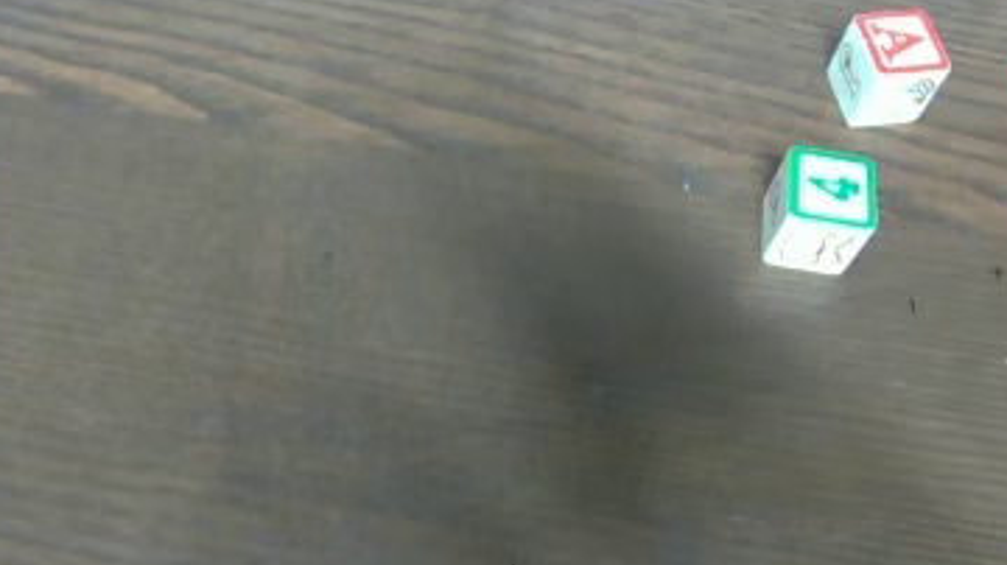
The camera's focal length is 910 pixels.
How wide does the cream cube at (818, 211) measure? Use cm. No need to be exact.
~4 cm.
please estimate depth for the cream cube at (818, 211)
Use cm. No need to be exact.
~29 cm.
